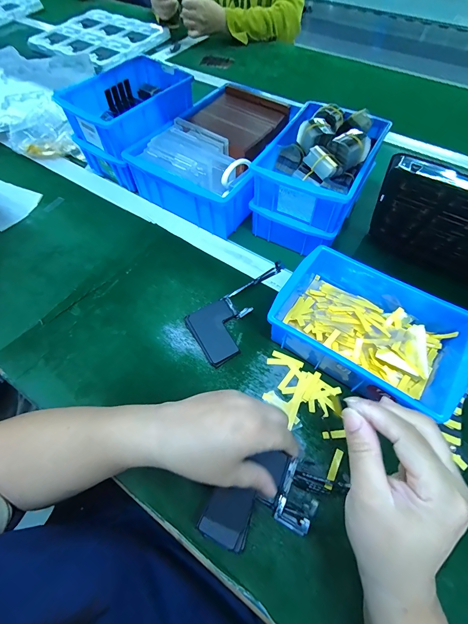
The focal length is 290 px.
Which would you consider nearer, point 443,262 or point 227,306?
point 227,306

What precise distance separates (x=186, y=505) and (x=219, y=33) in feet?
3.87

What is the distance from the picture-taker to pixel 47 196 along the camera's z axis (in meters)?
0.53

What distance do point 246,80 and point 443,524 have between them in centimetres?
97.8

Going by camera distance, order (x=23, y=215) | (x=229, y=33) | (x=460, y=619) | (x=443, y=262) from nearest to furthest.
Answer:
1. (x=460, y=619)
2. (x=443, y=262)
3. (x=23, y=215)
4. (x=229, y=33)

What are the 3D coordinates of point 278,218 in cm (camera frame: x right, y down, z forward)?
(6.4, -13.4, 41.5)

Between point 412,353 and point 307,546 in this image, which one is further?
point 412,353

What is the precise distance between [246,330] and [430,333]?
0.23m

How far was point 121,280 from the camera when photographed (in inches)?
16.80

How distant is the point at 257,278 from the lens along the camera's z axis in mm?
411

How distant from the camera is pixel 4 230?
1.588 ft

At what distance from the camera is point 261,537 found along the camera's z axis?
27.3cm

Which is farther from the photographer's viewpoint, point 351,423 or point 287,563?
point 287,563

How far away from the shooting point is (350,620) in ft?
0.81

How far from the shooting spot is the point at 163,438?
218 millimetres

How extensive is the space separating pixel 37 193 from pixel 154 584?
1.993 ft

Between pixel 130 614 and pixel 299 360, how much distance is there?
26.8cm

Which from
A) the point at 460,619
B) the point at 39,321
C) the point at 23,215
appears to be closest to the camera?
the point at 460,619

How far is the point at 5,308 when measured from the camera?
0.41m

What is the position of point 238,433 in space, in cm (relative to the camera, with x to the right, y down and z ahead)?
(0.3, 9.3, 22.0)

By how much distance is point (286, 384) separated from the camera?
1.131 ft

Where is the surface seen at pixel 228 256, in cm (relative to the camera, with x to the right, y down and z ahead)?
(-0.9, -8.6, 44.5)

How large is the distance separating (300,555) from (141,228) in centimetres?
46.8
